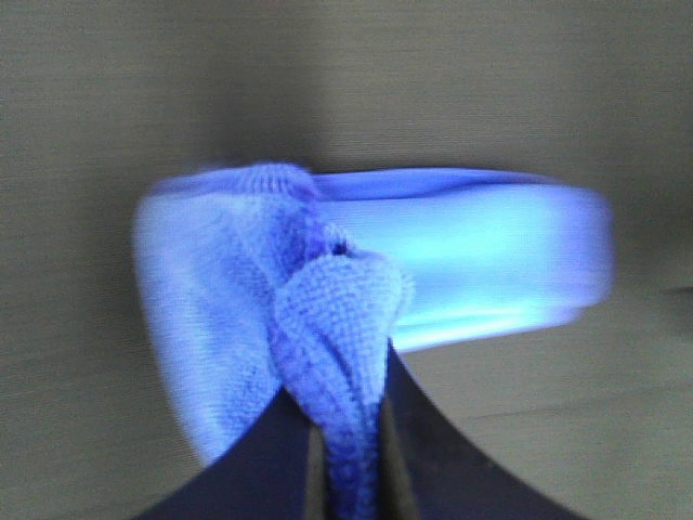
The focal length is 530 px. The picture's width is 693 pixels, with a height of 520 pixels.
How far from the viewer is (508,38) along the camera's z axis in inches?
12.37

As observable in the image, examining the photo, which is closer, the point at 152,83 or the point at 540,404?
the point at 152,83

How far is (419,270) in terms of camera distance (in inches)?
11.38

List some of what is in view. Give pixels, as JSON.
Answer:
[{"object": "towel", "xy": [341, 314]}]

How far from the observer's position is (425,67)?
11.71 inches

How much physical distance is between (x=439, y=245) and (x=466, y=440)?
0.217m

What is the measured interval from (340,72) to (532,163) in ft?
0.422

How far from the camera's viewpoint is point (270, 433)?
0.259ft

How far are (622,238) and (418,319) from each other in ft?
0.510

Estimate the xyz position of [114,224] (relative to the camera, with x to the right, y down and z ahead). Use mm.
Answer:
(-106, -5, 248)

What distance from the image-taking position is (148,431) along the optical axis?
0.835 ft

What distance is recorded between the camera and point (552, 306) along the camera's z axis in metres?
0.324

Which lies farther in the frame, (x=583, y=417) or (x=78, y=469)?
(x=583, y=417)

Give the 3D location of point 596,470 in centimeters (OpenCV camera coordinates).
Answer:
(16.1, 15.0, 34.5)

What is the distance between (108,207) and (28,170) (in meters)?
0.035

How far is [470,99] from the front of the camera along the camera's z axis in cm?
30.7

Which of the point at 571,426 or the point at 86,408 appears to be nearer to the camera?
the point at 86,408

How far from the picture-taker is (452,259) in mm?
295
